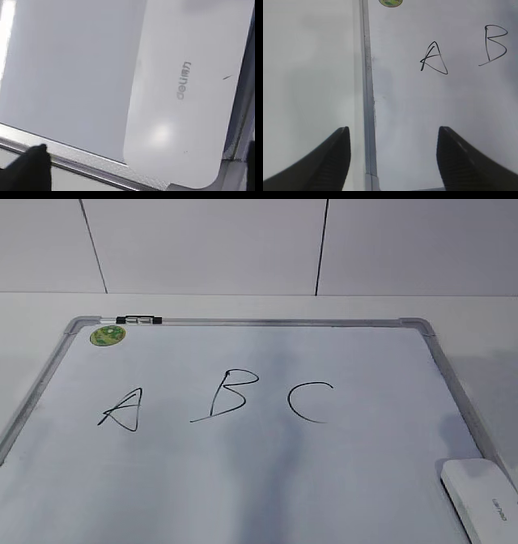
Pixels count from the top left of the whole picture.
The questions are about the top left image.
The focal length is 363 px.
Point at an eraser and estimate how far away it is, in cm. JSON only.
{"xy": [189, 77], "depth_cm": 22.1}
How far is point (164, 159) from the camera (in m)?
0.230
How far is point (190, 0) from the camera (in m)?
0.221
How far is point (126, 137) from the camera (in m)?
0.236
